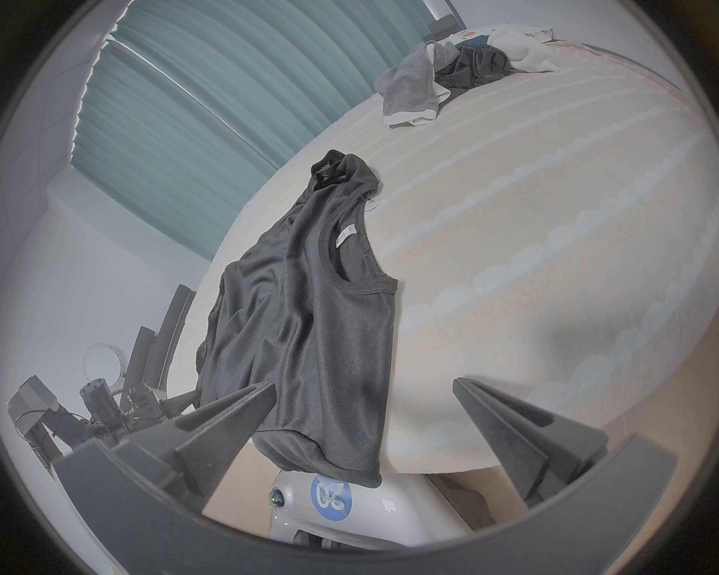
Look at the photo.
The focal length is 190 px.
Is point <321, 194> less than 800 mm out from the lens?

yes

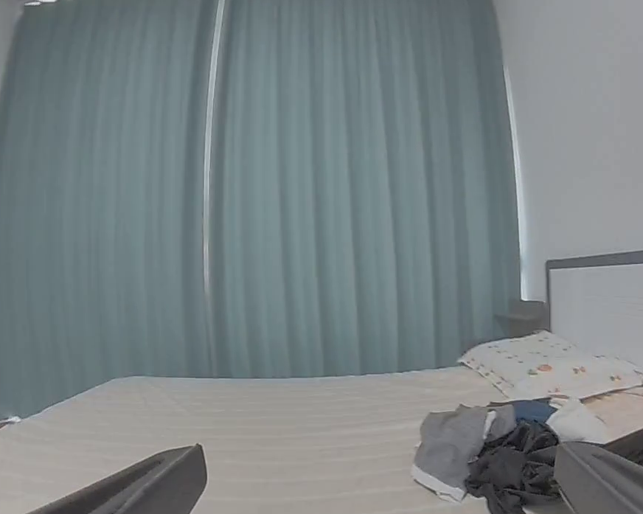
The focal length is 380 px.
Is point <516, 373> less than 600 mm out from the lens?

no

